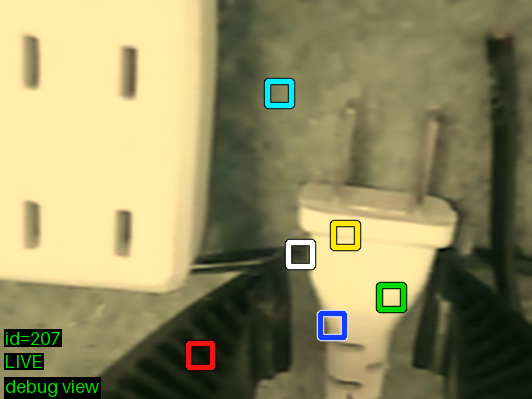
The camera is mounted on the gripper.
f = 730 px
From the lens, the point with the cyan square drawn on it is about 118 millimeters away.
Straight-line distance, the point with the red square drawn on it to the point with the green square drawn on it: 30 millimeters.
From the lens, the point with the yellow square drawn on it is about 110 millimeters away.
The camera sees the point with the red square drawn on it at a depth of 105 millimeters.
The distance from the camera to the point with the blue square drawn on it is 118 millimeters.
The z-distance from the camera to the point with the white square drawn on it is 132 millimeters.
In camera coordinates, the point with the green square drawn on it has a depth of 114 millimeters.
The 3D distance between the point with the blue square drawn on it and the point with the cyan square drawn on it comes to 38 millimeters.
